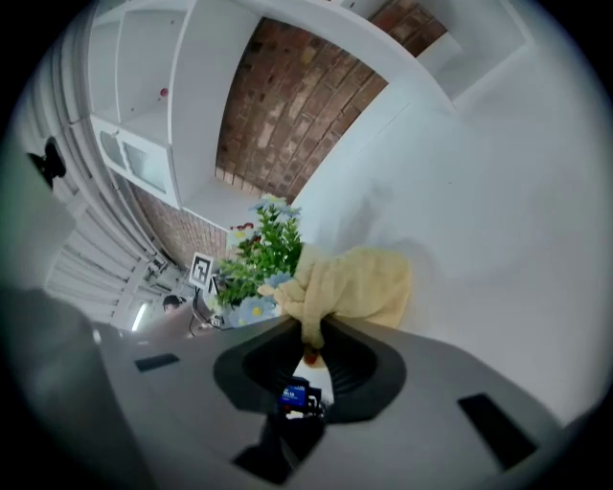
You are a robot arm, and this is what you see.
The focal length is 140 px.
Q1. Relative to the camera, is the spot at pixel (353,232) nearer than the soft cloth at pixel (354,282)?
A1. No

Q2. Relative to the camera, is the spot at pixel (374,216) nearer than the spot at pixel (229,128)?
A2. Yes

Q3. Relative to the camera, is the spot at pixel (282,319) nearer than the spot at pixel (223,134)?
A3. Yes

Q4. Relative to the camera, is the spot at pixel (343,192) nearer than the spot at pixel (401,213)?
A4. No

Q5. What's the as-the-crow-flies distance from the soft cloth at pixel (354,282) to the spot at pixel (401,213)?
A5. 143 mm

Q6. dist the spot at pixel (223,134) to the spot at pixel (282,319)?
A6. 784 mm

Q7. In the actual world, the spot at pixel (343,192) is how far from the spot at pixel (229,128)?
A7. 583 mm

